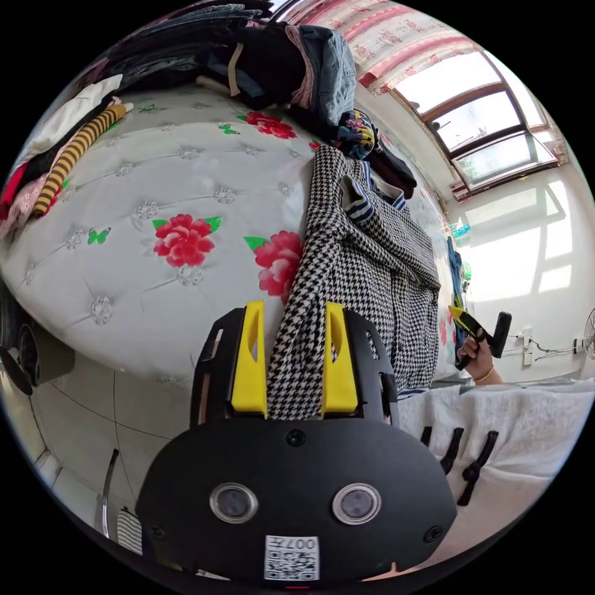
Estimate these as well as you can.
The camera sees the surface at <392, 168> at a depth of 49.8 centimetres.
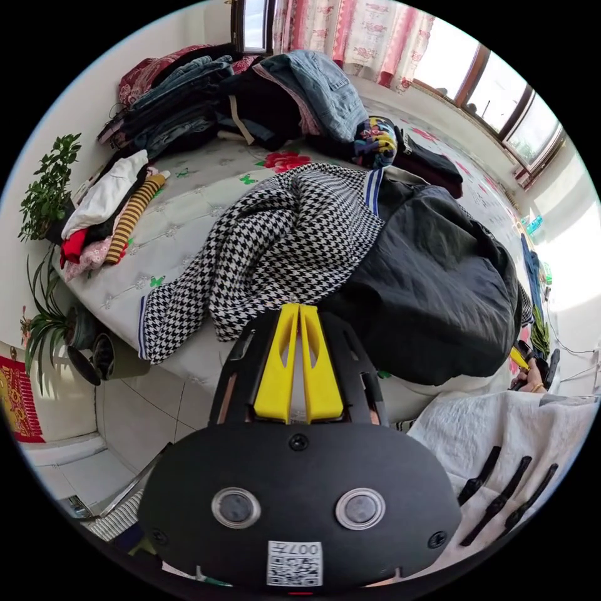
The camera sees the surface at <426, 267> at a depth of 22.1 centimetres.
